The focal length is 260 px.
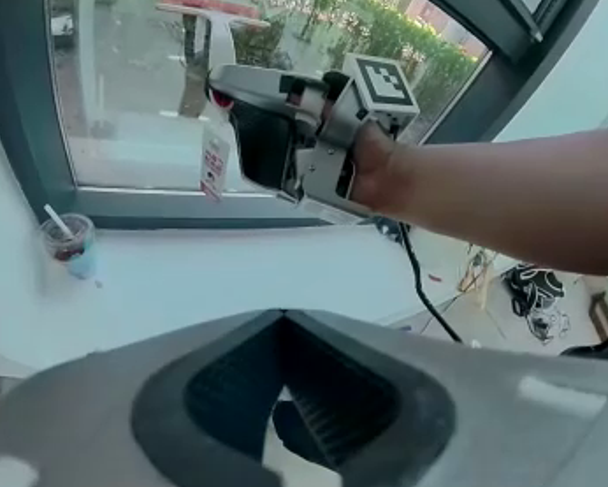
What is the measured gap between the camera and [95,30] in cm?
24.6

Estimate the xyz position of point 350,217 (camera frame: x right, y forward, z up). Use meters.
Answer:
(0.039, 0.223, 0.021)

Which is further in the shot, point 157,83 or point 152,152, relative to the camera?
point 152,152

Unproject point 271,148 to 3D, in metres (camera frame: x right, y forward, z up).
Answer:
(-0.031, 0.239, 0.090)

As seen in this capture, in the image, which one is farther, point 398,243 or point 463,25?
point 398,243

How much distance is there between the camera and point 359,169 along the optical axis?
0.22 m

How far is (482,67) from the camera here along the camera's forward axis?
50.7cm

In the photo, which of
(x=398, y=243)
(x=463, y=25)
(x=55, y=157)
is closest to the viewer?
(x=55, y=157)

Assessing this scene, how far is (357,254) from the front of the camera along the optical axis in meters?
0.80

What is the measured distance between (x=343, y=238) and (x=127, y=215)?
1.937ft

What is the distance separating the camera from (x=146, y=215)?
20.90 inches

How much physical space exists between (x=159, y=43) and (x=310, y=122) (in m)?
0.34

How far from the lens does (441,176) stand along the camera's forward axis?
193 mm

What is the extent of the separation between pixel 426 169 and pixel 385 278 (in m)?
0.64

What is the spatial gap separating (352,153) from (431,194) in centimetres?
7.3

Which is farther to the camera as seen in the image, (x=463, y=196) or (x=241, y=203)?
(x=241, y=203)

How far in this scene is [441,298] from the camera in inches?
34.78

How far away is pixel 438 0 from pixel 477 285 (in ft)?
3.29

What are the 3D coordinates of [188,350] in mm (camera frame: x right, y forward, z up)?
(-34, 78, -34)

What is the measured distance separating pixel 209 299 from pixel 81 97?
0.48 m

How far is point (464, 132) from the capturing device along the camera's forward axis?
60.6cm

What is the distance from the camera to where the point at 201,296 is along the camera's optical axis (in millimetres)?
554

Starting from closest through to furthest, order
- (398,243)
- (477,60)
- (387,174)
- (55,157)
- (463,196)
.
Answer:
1. (463,196)
2. (387,174)
3. (55,157)
4. (477,60)
5. (398,243)
